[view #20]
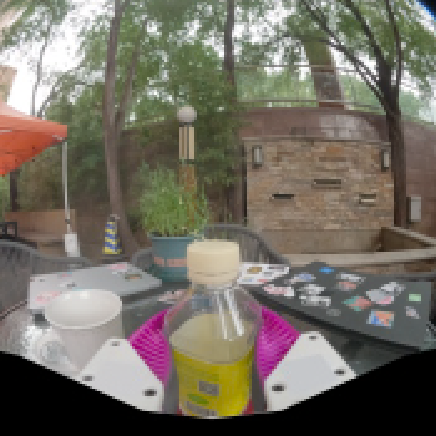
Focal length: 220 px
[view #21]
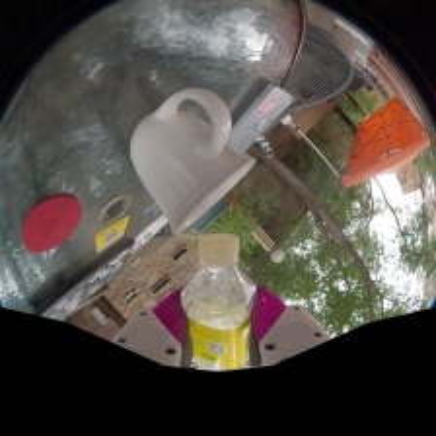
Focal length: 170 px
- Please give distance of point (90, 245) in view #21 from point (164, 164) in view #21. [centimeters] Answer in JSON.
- {"value_cm": 25.2}
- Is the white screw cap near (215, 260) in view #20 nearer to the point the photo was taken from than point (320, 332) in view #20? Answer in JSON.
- {"value": true}
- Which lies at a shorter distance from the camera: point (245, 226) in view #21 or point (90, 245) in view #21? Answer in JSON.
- {"value": "point (90, 245) in view #21"}
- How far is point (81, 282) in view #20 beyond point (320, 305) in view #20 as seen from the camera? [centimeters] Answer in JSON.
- {"value_cm": 10.7}
